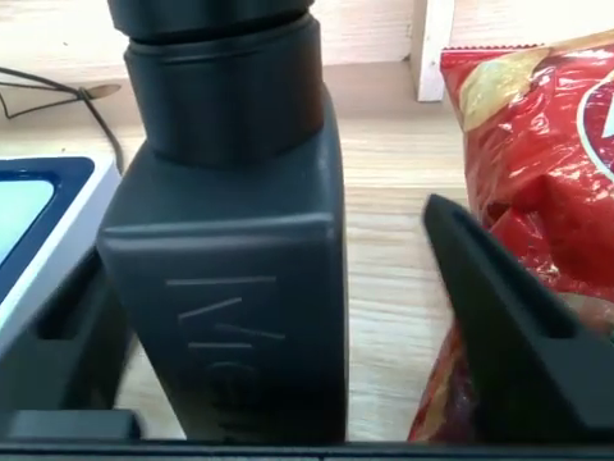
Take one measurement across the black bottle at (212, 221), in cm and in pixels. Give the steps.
Real span ≈ 3.5 cm
Endpoints: (104, 221), (343, 221)
Apparent span = 343 - 104 = 239 px
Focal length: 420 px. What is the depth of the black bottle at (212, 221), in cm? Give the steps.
Distance = focal length * real span / apparent span = 420 * 3.5 / 239 = 6.2 cm
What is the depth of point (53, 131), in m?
0.39
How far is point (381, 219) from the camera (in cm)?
21.5
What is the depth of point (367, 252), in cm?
19.7
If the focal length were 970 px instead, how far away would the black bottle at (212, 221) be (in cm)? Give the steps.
Distance = focal length * real span / apparent span = 970 * 3.5 / 239 = 14.2 cm
